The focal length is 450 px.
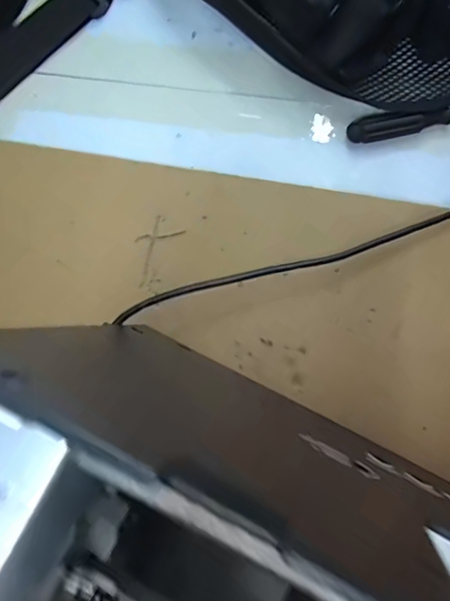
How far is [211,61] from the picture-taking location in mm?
253

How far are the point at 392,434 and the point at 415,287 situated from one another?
69mm

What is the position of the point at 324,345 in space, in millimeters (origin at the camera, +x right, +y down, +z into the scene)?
(50, 22, 234)

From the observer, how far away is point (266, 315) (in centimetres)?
23.8

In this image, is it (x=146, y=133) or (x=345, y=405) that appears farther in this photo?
(x=146, y=133)

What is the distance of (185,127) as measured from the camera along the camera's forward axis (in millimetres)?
253

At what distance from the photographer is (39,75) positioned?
27.0 cm

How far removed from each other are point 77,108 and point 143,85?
0.131 feet

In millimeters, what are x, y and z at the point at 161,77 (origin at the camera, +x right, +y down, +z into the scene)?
(-40, -132, 259)

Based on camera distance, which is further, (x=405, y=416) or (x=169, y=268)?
(x=169, y=268)

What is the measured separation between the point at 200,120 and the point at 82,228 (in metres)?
0.09

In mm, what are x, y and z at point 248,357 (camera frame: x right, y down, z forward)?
(13, 26, 239)

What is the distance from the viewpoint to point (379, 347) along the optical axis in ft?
0.75

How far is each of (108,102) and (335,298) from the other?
172 mm

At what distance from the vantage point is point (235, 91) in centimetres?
24.9

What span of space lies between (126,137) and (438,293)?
0.19 meters

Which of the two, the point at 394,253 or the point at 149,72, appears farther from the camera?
the point at 149,72

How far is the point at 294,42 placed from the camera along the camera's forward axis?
0.720ft

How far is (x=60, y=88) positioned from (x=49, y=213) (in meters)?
0.08

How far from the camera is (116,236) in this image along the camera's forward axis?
255 mm

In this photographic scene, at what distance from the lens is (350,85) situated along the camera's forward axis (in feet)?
0.73
